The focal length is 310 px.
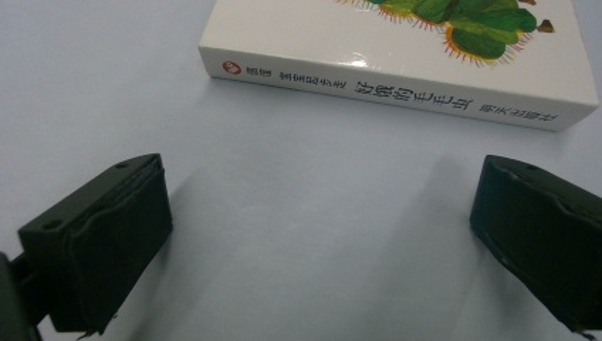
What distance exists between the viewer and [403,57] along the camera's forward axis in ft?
0.338

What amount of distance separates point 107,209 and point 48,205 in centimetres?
5.5

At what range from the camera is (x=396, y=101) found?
0.363 feet

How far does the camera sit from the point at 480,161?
10.6cm

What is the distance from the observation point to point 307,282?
9.0cm

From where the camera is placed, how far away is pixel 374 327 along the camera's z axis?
0.085 m

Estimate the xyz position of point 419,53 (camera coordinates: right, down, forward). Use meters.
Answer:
(0.040, -0.040, 0.104)

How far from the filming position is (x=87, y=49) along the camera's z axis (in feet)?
0.401

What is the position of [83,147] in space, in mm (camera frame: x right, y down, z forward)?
(-75, -8, 106)

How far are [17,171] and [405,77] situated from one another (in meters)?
0.132

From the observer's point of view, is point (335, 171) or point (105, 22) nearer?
point (335, 171)

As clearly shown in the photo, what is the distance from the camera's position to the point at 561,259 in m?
0.061

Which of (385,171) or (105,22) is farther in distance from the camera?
(105,22)

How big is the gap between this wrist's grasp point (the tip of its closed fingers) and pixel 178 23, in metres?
0.093

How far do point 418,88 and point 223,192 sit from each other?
7.3 cm

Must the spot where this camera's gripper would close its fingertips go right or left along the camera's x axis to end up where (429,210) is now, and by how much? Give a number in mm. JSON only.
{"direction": "right", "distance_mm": 32}

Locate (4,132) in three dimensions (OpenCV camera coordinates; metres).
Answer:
(-0.104, -0.013, 0.107)

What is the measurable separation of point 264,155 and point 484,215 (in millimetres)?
68

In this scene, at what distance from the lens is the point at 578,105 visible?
3.90 inches

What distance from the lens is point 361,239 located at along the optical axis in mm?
95

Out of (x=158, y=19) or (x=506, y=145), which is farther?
(x=158, y=19)

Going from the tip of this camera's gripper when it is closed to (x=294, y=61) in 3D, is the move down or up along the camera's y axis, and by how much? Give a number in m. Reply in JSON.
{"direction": "up", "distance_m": 0.044}

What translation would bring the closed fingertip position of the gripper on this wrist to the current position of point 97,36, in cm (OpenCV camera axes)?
(-9.3, -6.2, 1.1)

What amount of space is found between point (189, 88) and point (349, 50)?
6.0 centimetres

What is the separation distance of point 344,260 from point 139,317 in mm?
60
